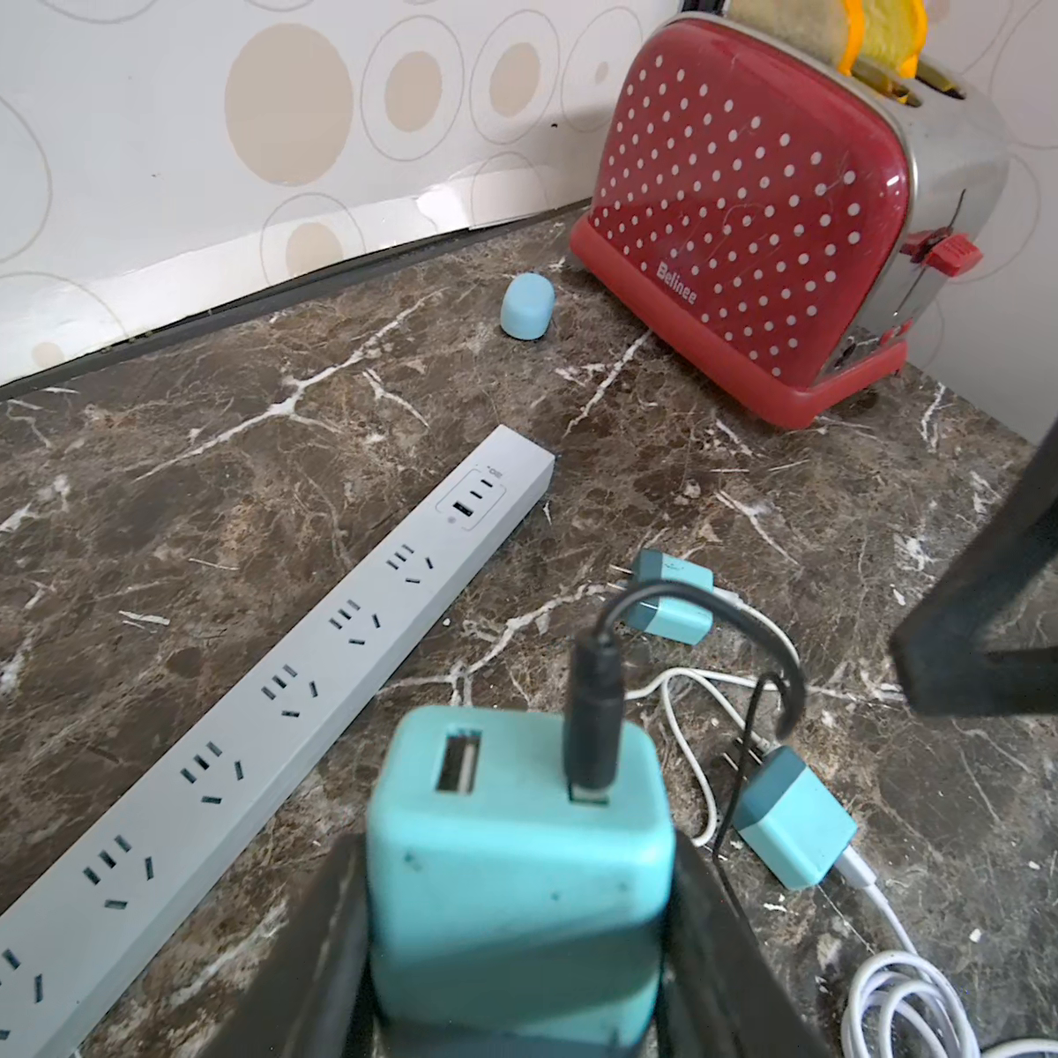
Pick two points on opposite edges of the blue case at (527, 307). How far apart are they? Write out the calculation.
Physical span ≈ 5.4 cm
Opposite edges: (520, 339), (536, 273)
Span in the image = √((536 - 520)² + (339 - 273)²) = 68 px
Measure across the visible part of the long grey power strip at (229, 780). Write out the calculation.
Physical span ≈ 4.9 cm
Opposite edges: (184, 734), (268, 819)
Span in the image = √((268 - 184)² + (819 - 734)²) = 120 px
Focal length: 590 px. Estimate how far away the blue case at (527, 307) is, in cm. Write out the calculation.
Distance = focal length · physical span / span in the image = 590 · 5.4 / 68 = 46.9 cm
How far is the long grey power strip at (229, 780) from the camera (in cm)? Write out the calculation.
Distance = focal length · physical span / span in the image = 590 · 4.9 / 120 = 24.1 cm
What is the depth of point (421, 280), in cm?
51.9
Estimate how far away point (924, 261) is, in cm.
39.3
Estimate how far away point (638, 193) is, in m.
0.474
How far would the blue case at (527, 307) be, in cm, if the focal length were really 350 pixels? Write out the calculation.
Distance = focal length · physical span / span in the image = 350 · 5.4 / 68 = 27.8 cm
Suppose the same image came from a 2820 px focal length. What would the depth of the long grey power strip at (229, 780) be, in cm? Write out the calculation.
Distance = focal length · physical span / span in the image = 2820 · 4.9 / 120 = 115.2 cm
